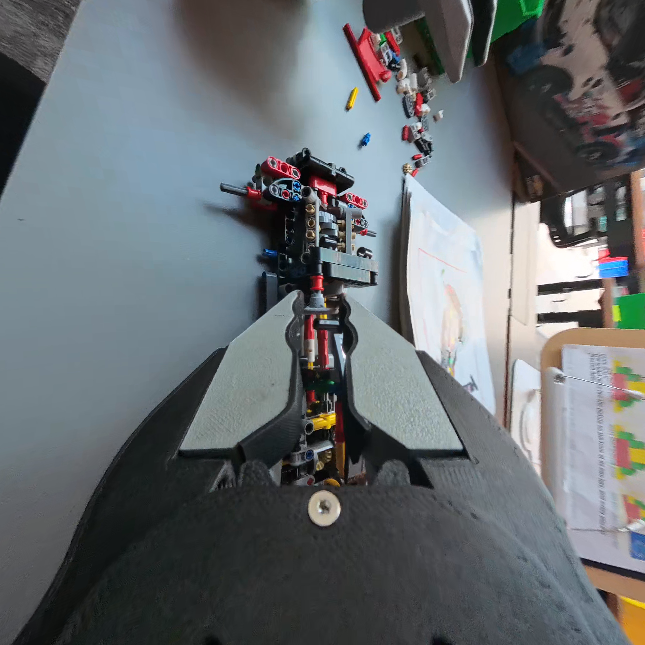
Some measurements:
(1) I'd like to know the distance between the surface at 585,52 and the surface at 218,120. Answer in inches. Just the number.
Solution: 23.9
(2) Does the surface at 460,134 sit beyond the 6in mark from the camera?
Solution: yes
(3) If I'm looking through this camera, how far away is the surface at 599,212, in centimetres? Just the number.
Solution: 155.3
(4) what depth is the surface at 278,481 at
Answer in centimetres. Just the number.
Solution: 13.4
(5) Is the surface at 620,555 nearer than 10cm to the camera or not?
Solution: no
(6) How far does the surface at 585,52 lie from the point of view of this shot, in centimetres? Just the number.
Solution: 41.6
